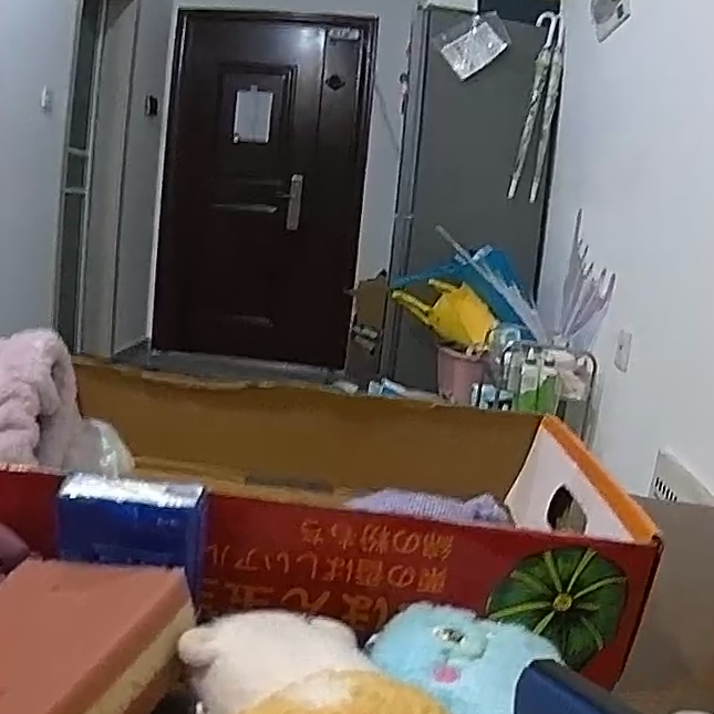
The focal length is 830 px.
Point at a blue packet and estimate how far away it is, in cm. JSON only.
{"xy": [131, 519], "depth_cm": 29.5}
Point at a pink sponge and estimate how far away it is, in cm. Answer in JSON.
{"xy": [71, 648], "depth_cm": 24.5}
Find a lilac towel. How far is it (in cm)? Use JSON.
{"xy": [11, 399], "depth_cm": 36.5}
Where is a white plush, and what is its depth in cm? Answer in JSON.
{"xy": [266, 648], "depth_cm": 25.7}
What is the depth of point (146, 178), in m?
4.61
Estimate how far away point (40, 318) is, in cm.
351.2
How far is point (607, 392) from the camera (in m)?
1.90
